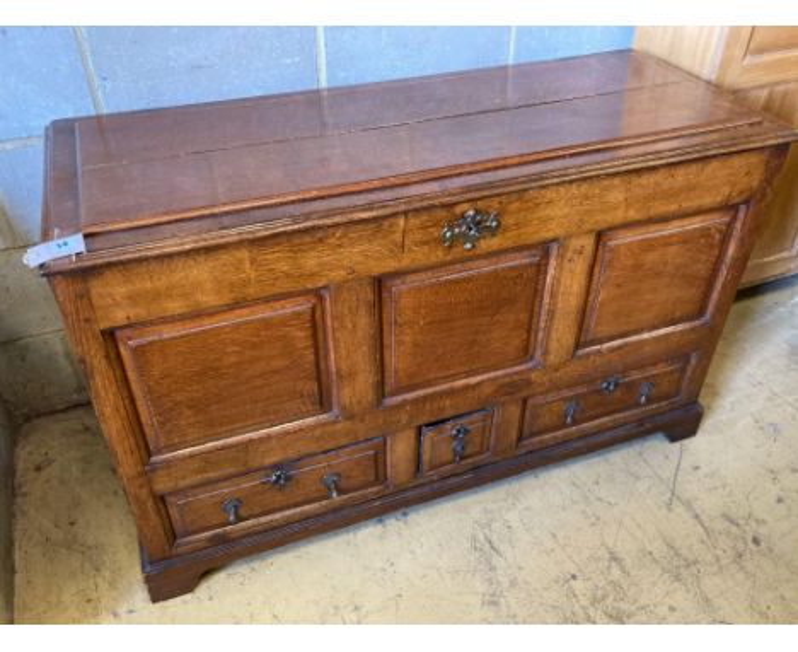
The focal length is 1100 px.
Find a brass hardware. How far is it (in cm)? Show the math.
Pixel: (469, 229)
Edges: (440, 239), (498, 217)
Size in pixels = √((498 − 440)² + (239 − 217)²) = 62 px
Real size ≈ 9.7 cm
Distance = focal length × real size / size in pixels = 1100 × 9.7 / 62 = 172.1 cm
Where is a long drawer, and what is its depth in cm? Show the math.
Pixel: (280, 490)
Edges: (171, 519), (384, 463)
Size in pixels = √((384 − 171)² + (519 − 463)²) = 220 px
Real size ≈ 39.4 cm
Distance = focal length × real size / size in pixels = 1100 × 39.4 / 220 = 197.0 cm
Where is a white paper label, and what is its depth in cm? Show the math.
Pixel: (53, 250)
Edges: (23, 260), (82, 241)
Size in pixels = √((82 − 23)² + (260 − 241)²) = 62 px
Real size ≈ 8.7 cm
Distance = focal length × real size / size in pixels = 1100 × 8.7 / 62 = 154.4 cm
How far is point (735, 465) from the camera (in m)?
2.259
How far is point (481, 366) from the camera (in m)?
1.952
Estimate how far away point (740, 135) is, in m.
1.833
